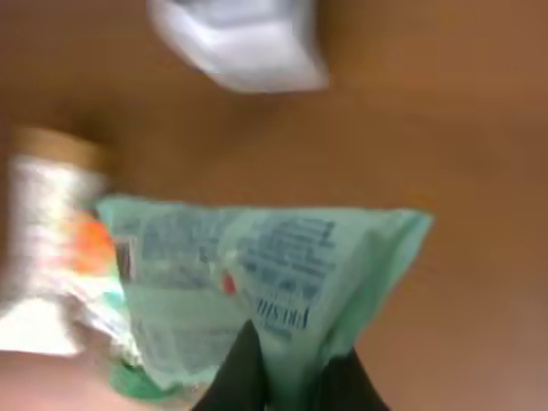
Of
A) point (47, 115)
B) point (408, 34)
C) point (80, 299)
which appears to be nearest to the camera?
point (408, 34)

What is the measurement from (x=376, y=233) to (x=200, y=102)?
27.6 cm

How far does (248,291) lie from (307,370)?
2.4 centimetres

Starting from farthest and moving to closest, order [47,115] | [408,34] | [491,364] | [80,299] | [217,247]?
[47,115] → [80,299] → [408,34] → [491,364] → [217,247]

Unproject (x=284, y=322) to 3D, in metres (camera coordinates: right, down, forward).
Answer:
(0.002, 0.024, 0.076)

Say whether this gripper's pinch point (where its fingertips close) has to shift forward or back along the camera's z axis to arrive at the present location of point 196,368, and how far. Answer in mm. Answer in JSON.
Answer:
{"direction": "forward", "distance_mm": 25}

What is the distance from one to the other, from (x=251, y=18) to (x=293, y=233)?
192mm

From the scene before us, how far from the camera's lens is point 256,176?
0.297 m

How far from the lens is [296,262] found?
3.17 inches

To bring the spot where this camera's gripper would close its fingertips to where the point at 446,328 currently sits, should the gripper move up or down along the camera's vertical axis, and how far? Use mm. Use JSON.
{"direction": "down", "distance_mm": 45}

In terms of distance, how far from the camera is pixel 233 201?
0.304 meters

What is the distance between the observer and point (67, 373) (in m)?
0.372

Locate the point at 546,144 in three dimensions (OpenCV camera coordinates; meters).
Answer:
(0.166, -0.037, 0.216)

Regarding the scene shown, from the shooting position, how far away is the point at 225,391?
6.1cm

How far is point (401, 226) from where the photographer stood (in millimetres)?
82

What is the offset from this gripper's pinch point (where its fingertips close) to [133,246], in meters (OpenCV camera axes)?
(-0.049, -0.022, 0.026)

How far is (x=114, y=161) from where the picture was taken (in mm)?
361

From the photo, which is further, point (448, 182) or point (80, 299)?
point (80, 299)

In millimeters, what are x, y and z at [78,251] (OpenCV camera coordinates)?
(-173, 41, 334)

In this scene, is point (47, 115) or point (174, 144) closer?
point (174, 144)

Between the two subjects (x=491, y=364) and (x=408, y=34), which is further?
(x=408, y=34)

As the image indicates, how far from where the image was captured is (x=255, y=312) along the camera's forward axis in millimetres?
81

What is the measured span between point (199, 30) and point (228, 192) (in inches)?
4.80

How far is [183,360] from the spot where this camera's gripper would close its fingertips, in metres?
0.046

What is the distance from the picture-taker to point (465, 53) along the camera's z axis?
238mm

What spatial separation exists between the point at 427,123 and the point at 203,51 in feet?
0.537

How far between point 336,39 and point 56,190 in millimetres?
267
